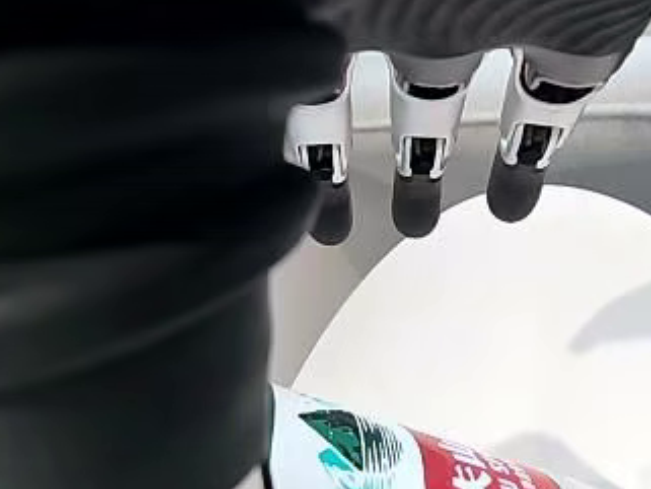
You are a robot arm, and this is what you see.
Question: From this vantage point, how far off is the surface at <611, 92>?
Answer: 30.5 cm from the camera.

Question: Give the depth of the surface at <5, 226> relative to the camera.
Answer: Depth: 5.0 cm.

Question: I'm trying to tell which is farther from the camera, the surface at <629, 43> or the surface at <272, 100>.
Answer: My answer is the surface at <629, 43>.

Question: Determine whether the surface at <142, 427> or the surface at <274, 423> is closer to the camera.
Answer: The surface at <142, 427> is nearer the lens.

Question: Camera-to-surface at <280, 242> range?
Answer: It's roughly 6.3 cm from the lens.

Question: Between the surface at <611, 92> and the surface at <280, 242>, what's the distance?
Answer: I'd say 29.6 cm.

